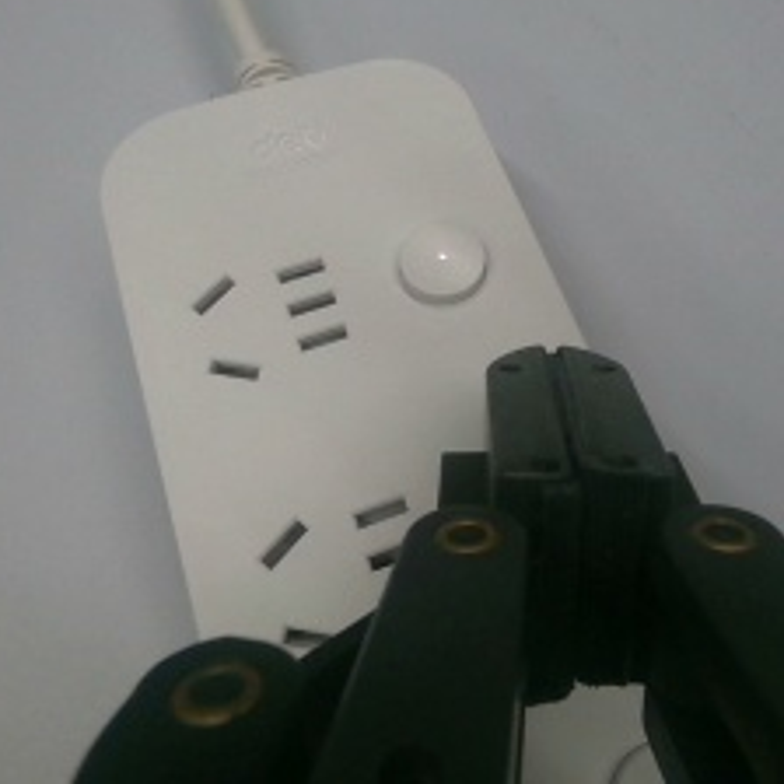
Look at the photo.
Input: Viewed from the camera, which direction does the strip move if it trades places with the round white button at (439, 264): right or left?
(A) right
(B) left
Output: A
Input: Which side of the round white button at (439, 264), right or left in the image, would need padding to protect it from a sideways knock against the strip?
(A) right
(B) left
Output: B
